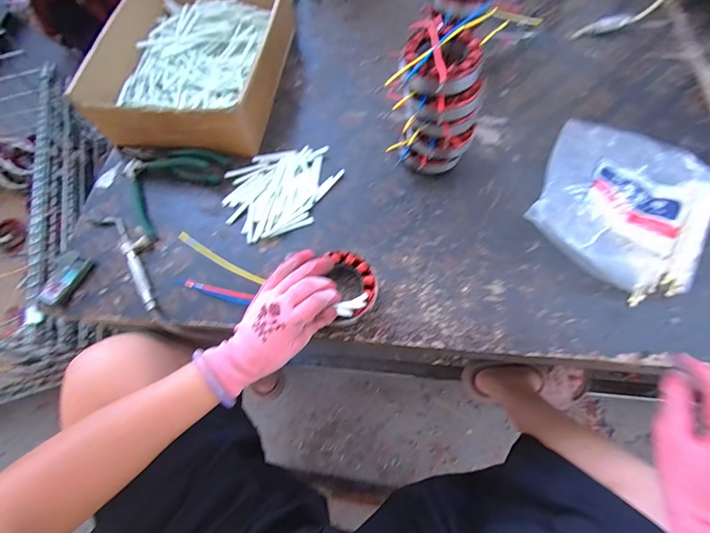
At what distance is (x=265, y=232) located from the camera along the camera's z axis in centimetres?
45.9

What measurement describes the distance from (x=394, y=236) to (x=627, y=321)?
0.288 m

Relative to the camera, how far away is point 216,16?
59.4cm

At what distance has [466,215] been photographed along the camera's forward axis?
0.468m

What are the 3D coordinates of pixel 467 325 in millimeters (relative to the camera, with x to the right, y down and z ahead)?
(133, 70, 405)

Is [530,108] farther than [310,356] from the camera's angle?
No

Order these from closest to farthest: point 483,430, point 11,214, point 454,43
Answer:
1. point 454,43
2. point 483,430
3. point 11,214

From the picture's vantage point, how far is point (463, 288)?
42.5 cm

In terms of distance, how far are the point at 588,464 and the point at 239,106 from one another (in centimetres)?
62.0

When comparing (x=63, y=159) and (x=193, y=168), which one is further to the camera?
(x=63, y=159)

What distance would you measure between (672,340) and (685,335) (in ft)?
0.060

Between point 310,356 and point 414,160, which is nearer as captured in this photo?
point 414,160

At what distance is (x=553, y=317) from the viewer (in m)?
0.405

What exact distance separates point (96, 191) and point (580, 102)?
74.3cm

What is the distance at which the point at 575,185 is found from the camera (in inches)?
16.40

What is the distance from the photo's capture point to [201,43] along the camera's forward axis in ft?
1.908

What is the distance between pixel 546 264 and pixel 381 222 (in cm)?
21.6

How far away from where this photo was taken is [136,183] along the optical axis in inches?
19.62

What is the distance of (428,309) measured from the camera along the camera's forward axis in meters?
0.415

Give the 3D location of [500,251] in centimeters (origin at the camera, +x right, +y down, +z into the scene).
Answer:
(18.7, -1.9, 44.2)

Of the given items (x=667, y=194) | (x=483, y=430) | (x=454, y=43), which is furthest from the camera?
(x=483, y=430)

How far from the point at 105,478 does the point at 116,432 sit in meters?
0.035

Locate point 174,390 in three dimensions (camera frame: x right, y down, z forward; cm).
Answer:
(-17.4, 12.0, 33.3)
